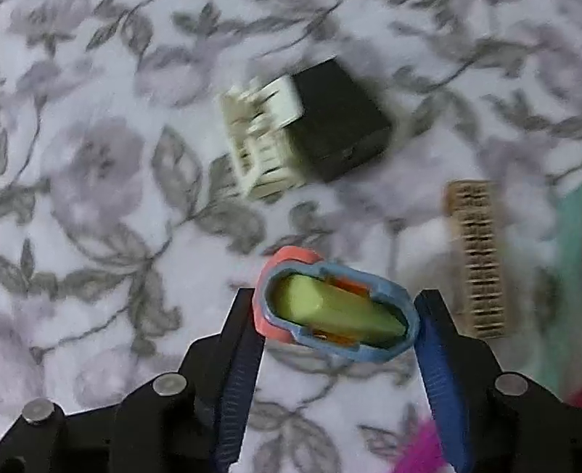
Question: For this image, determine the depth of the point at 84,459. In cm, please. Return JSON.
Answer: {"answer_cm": 7.4}

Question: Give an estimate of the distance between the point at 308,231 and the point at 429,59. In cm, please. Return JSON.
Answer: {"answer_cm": 13.3}

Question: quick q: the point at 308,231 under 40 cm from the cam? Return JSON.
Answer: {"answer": true}

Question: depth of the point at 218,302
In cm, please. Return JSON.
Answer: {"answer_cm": 21.2}

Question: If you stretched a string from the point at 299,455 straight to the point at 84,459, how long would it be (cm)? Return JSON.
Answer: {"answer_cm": 13.9}

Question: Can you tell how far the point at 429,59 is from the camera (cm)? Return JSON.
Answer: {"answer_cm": 24.9}

